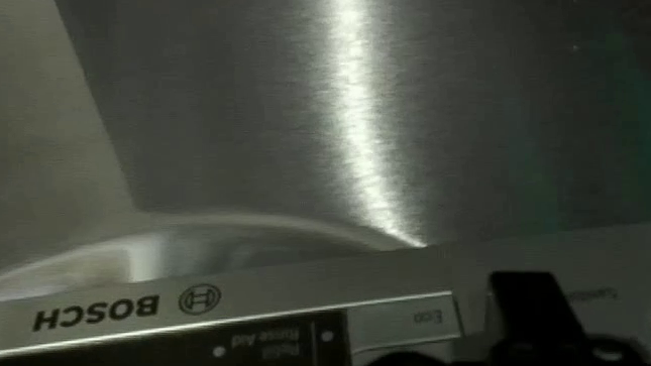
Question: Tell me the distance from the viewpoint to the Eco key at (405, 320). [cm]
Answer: 19.3 centimeters.

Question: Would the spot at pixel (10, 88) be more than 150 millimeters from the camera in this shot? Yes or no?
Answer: Yes.

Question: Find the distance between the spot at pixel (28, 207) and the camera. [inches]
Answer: 11.3 inches.

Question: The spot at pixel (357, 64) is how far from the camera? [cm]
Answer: 34.8 centimeters.

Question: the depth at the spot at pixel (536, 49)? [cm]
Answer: 33.8 centimeters.

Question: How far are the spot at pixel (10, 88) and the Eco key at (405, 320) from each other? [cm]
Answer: 25.6 centimeters.

